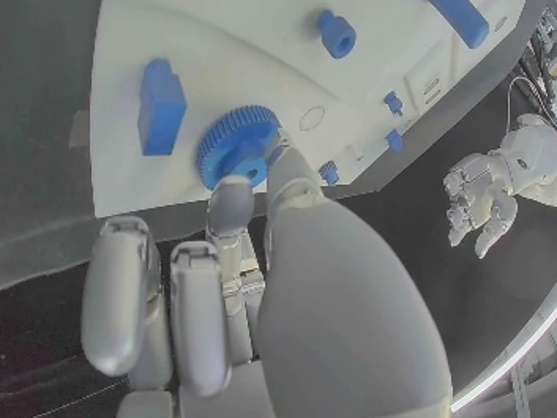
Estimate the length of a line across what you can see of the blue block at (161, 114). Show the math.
Actual span ≈ 3.1 cm
Endpoints: (161, 59), (161, 155)
Span in pixels = 155 - 59 = 96 px
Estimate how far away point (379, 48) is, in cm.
10.8
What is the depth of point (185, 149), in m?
0.114
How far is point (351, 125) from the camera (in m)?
0.206
